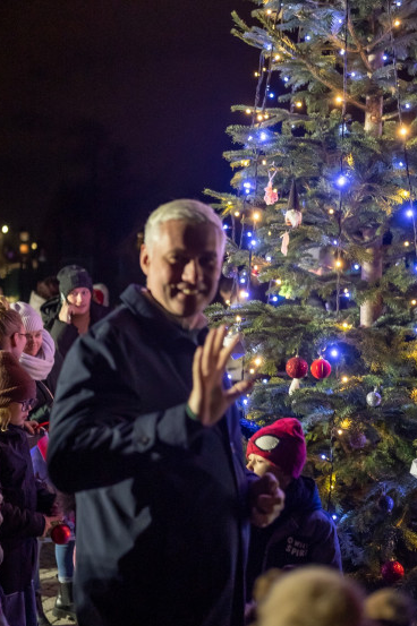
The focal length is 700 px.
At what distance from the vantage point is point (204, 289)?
6.93 ft

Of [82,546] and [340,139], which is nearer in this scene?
[82,546]

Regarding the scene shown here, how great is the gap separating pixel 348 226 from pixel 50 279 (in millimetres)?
4455

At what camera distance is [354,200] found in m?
5.72

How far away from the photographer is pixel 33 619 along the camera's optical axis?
422 cm

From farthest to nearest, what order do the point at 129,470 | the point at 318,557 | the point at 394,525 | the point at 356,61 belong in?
the point at 356,61
the point at 394,525
the point at 318,557
the point at 129,470

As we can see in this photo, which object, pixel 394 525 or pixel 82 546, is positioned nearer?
pixel 82 546

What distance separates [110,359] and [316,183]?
4.38 metres

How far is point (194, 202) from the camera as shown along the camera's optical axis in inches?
84.2

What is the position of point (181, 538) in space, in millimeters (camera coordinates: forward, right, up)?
(1989, -76, -641)

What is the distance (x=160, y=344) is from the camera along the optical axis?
211 cm

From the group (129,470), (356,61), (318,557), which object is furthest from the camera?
(356,61)

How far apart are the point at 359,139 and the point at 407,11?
1.21 meters

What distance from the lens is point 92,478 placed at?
1.93 m

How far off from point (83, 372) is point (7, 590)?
2.43 metres

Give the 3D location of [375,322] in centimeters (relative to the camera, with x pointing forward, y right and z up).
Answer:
(563, 134, -7)

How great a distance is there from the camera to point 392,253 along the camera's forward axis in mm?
6066

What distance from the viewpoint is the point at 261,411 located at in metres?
5.47

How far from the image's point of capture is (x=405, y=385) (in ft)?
17.3

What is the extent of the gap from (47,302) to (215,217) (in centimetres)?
546

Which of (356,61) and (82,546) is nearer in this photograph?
(82,546)

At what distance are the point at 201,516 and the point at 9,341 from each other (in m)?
3.47

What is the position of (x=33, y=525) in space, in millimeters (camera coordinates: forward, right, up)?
(3863, -969, -1179)
